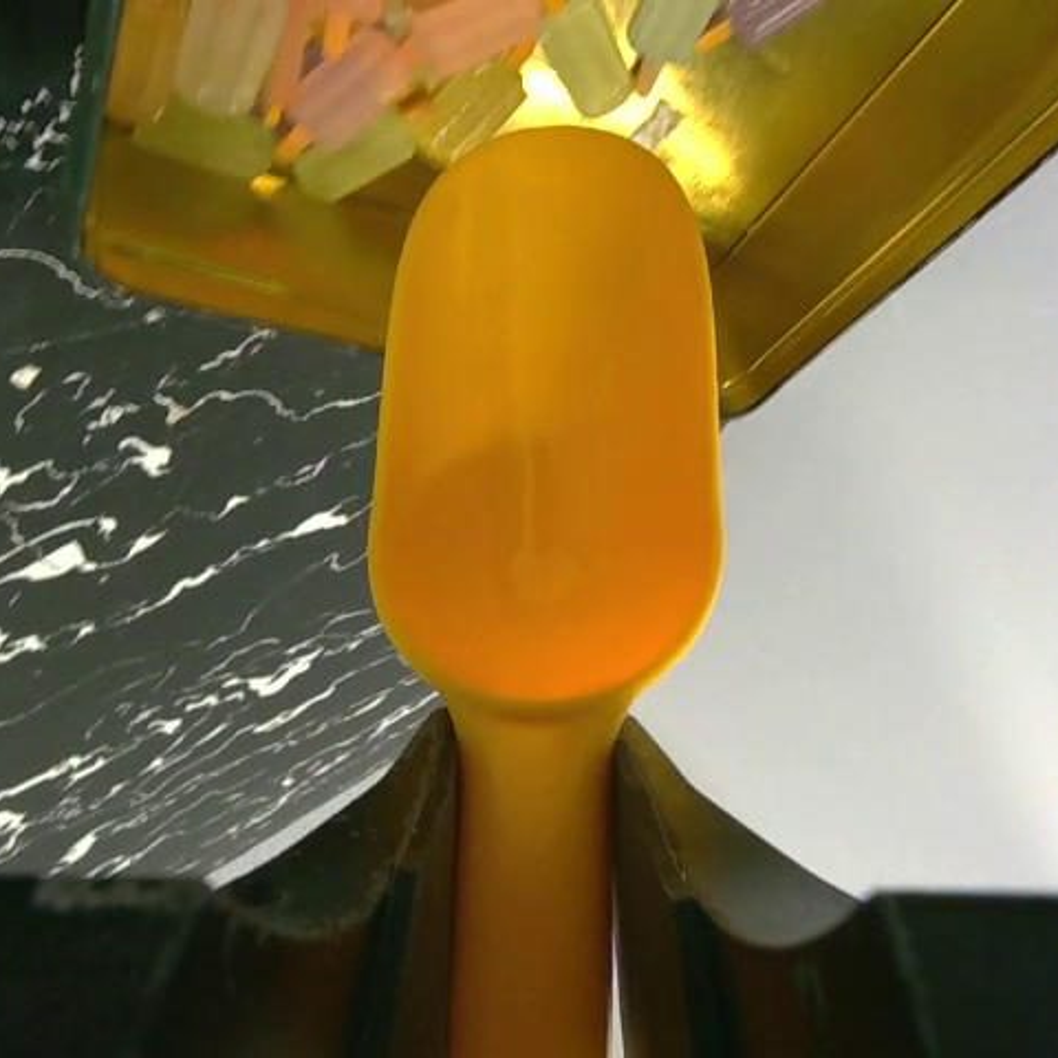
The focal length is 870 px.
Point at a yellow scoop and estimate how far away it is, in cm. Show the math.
Position in the image: (549, 527)
Opposite edges: (375, 592), (715, 592)
Apparent size = 715 - 375 = 340 px
True size ≈ 4.5 cm
Distance from the camera = focal length * true size / apparent size = 870 * 4.5 / 340 = 11.5 cm
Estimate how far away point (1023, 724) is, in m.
0.557
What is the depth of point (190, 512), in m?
0.308
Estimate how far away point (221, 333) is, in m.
0.260
